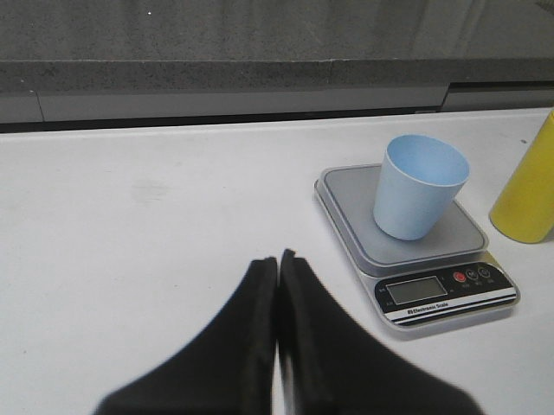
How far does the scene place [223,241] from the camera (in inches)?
17.26

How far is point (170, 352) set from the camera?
0.343 m

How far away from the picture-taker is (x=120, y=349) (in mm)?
340

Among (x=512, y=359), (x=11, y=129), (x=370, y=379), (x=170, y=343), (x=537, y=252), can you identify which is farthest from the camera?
(x=11, y=129)

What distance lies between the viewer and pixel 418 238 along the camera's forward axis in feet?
1.355

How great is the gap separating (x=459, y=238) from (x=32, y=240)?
0.418 meters

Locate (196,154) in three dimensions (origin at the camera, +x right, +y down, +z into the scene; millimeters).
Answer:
(-105, -44, 544)

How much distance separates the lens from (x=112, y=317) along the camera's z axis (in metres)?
0.361

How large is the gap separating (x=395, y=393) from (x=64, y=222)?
0.442m

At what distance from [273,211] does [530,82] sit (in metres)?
0.541

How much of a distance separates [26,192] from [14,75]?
0.456 ft

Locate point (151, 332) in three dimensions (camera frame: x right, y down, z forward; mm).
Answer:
(-105, 120, 355)

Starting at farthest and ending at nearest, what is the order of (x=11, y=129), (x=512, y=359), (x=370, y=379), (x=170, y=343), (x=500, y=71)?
(x=500, y=71) > (x=11, y=129) > (x=512, y=359) > (x=170, y=343) > (x=370, y=379)

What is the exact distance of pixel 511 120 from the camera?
70.8 cm

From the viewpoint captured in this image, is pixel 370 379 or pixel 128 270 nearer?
pixel 370 379

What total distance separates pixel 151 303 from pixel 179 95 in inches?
11.68

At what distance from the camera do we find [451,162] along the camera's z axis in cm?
39.7

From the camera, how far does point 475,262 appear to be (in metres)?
0.426

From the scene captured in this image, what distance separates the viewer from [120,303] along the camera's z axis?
37.1 cm

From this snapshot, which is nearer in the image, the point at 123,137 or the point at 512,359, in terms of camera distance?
the point at 512,359

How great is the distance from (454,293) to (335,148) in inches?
10.29

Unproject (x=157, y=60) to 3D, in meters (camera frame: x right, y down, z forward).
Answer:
(-0.146, -0.156, 0.519)

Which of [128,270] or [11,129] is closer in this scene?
[128,270]
